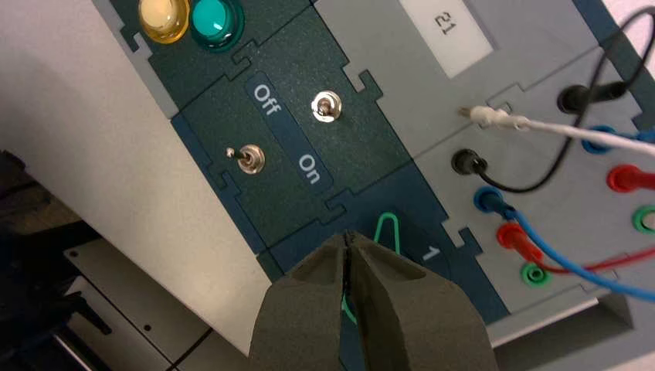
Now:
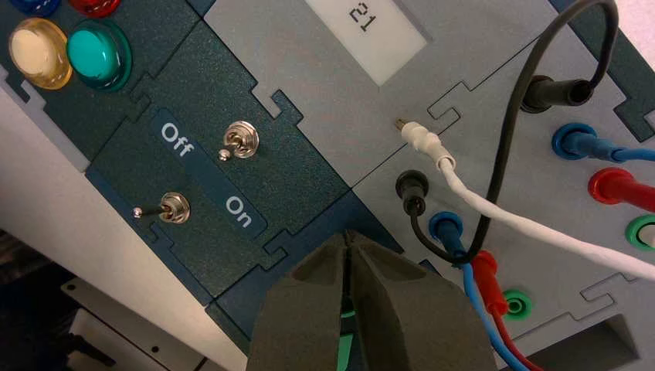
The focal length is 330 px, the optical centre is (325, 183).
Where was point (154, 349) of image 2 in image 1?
[147, 328]
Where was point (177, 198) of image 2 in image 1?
[255, 150]
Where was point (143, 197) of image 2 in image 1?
[222, 147]
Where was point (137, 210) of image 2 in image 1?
[230, 150]
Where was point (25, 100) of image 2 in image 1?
[133, 50]
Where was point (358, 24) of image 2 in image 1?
[440, 28]
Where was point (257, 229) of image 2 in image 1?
[323, 186]
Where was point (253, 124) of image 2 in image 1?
[339, 95]
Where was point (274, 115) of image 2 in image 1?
[358, 90]
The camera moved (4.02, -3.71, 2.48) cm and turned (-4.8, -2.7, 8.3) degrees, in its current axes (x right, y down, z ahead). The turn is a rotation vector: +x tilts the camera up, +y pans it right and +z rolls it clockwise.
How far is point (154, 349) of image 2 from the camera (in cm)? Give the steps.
In image 1: (147, 328)
Lens distortion: small
Corrected for the turn = (147, 328) rotated by (4.8, 2.7, -8.3) degrees = (192, 315)
Disparity in x = 192 - 154 = 38 px
Pixels from centre = 192 - 325 = -133 px
Depth = (focal length * move right - pixels from centre * move ahead) / disparity = (330 * 4.02 - (-133) * 2.48) / 38 = (1326.6 - (-329.84)) / 38 = 1656.44 / 38 = 43.6 cm
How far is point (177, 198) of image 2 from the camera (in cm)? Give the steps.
In image 1: (255, 150)
Lens distortion: small
Corrected for the turn = (255, 150) rotated by (4.8, 2.7, -8.3) degrees = (264, 132)
Disparity in x = 264 - 177 = 87 px
Pixels from centre = 264 - 325 = -61 px
Depth = (focal length * move right - pixels from centre * move ahead) / disparity = (330 * 4.02 - (-61) * 2.48) / 87 = (1326.6 - (-151.28)) / 87 = 1477.88 / 87 = 17.0 cm
